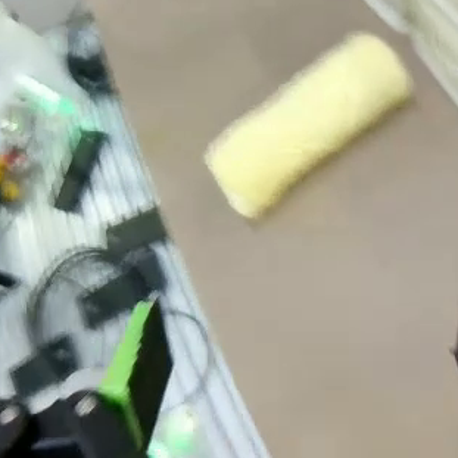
The width of the yellow roll at 358,81 is 8 centimeters.
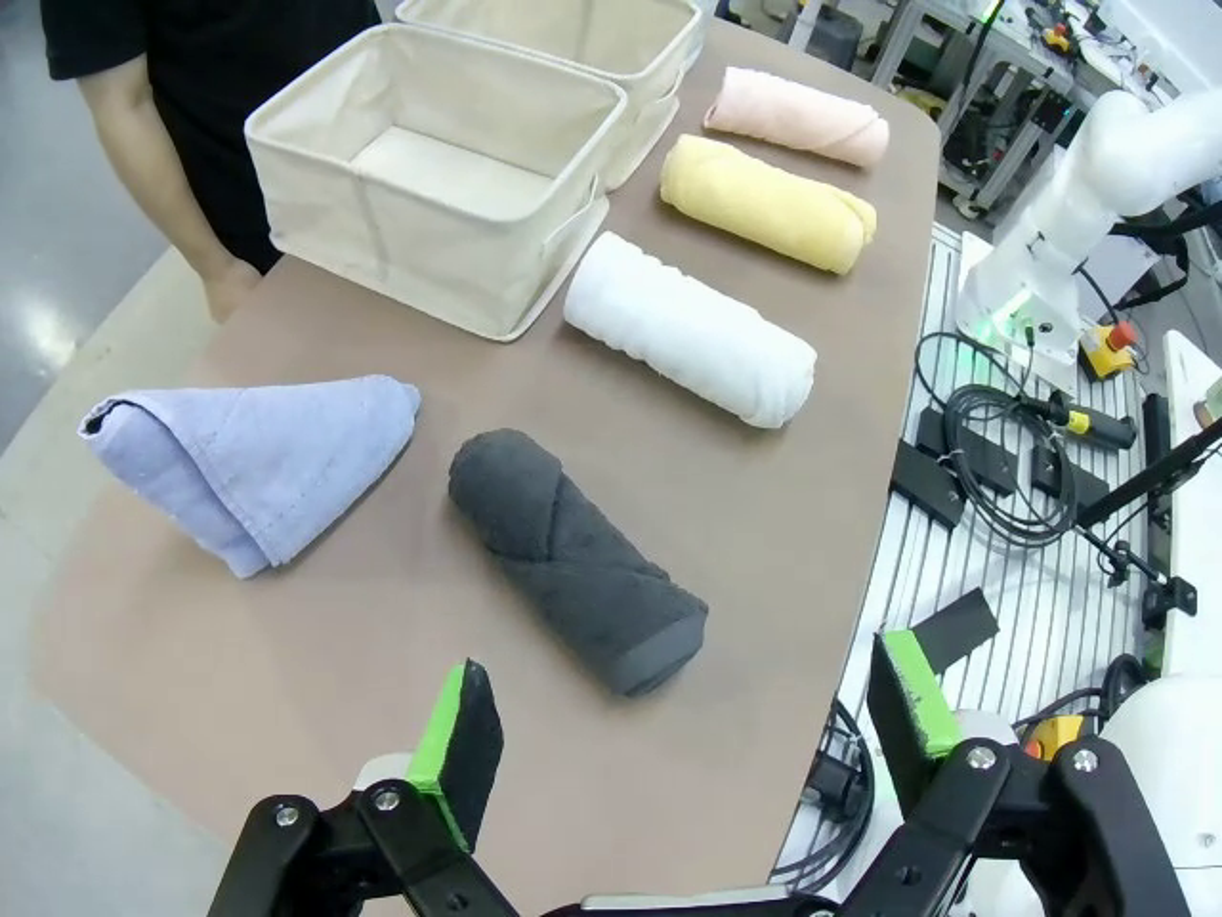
The width of the dark grey roll at 613,602 is 7 centimeters.
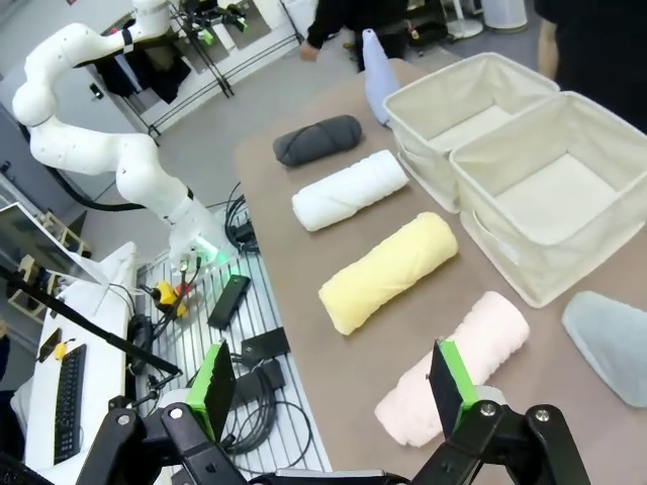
The width of the white towel at 334,199 is 8 centimeters.
